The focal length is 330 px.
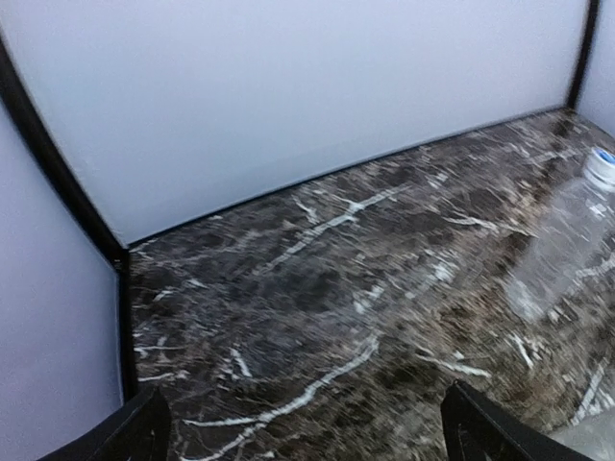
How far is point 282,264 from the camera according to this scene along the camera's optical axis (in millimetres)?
428

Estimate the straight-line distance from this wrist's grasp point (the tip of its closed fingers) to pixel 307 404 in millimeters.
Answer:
241

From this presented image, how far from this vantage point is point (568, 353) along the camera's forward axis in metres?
0.28

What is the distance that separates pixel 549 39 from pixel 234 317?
0.88 meters

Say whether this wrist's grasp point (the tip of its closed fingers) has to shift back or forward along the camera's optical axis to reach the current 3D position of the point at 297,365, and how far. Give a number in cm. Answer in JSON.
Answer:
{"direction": "forward", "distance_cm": 24.0}

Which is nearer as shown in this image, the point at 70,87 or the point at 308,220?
the point at 70,87

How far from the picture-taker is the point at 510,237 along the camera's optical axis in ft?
1.32

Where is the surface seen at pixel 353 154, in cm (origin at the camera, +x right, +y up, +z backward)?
(9.5, 13.8, -56.8)

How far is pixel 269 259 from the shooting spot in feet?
1.43

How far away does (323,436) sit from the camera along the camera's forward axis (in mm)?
276

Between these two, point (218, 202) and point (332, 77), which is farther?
point (218, 202)

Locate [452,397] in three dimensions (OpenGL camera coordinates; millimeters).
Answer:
(48, -52, -87)

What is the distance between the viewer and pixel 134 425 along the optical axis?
2.74 inches

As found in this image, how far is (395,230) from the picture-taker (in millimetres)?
443

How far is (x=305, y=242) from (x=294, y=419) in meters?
0.23

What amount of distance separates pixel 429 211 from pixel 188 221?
1.256 ft

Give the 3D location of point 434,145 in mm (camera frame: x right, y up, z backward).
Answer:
(253, 162, -568)

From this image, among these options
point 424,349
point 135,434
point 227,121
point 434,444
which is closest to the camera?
point 135,434

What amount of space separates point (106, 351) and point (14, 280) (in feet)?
0.56

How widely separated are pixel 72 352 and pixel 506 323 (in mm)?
499

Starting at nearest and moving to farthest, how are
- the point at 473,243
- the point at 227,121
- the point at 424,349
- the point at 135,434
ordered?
1. the point at 135,434
2. the point at 424,349
3. the point at 473,243
4. the point at 227,121

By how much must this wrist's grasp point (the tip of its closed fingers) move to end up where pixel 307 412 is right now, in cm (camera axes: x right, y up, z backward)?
(0.6, -12.6, -20.3)

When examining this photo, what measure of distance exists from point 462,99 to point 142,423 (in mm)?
692

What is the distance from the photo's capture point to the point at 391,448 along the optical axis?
0.26 m

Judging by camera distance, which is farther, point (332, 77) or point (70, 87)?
point (332, 77)

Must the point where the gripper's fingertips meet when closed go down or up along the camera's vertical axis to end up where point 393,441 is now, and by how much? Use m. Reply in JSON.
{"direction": "down", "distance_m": 0.146}

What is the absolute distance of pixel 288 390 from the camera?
314 mm
